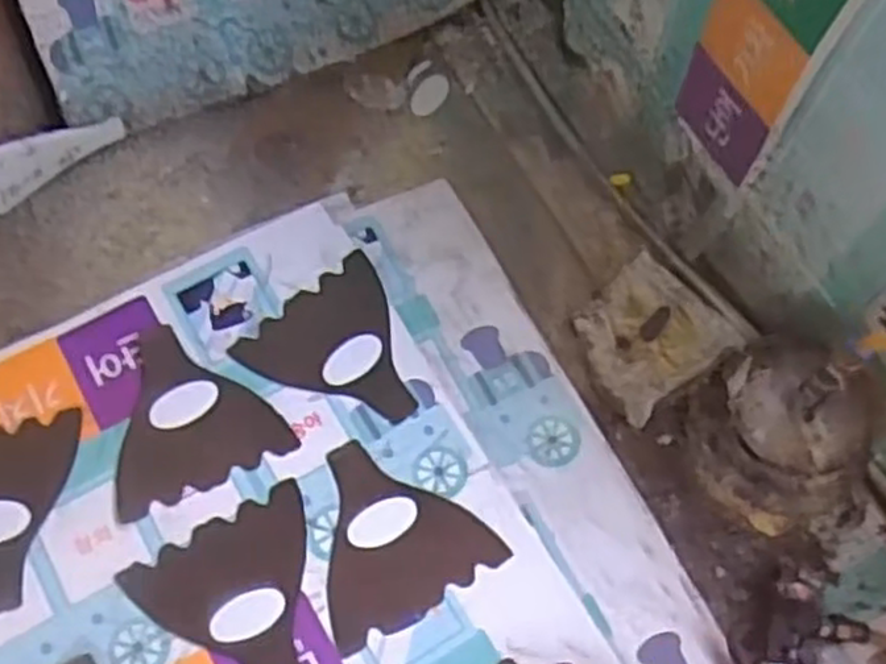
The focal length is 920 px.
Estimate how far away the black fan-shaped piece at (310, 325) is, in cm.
67.6
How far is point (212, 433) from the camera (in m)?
0.648
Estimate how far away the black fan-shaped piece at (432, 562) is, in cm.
62.6
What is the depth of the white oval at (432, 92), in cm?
78.9
